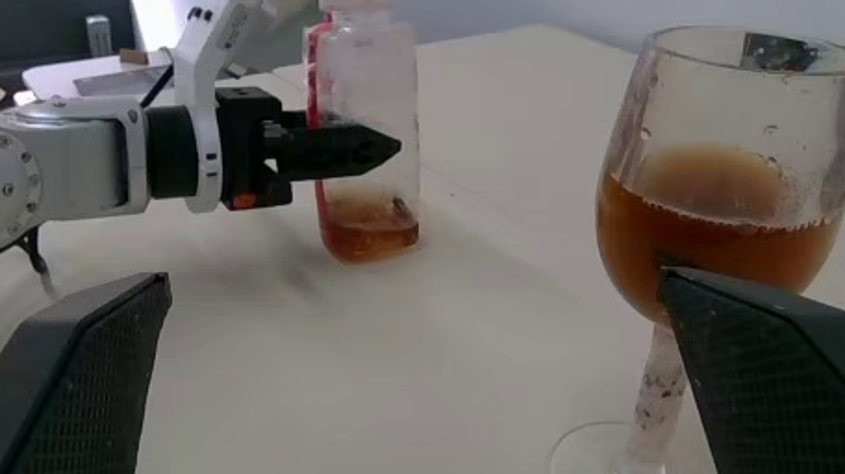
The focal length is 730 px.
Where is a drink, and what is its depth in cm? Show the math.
Location: (365, 226)
Endpoints: (321, 224), (417, 224)
Size in the image = 417 - 321 = 96 px
True size ≈ 5.6 cm
Distance = focal length × true size / size in the image = 730 × 5.6 / 96 = 42.6 cm
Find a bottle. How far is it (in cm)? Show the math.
Location: (365, 58)
Endpoints: (310, 119), (416, 116)
Size in the image = √((416 - 310)² + (119 - 116)²) = 106 px
True size ≈ 5.8 cm
Distance = focal length × true size / size in the image = 730 × 5.8 / 106 = 39.9 cm
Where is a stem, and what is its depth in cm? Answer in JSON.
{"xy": [662, 384], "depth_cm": 25.6}
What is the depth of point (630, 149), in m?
0.211
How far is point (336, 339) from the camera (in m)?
0.359
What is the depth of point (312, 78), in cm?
39.0
